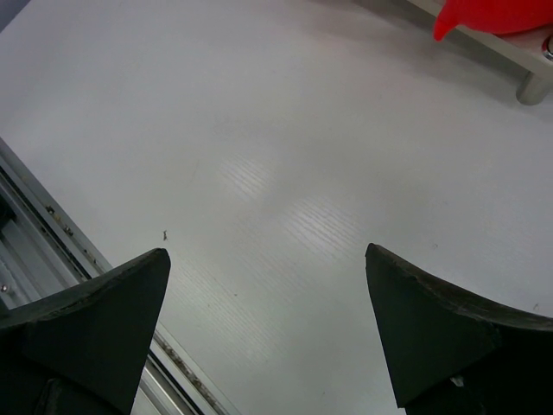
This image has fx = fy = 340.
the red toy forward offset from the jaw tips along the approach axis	21.8 centimeters.
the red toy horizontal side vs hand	Right.
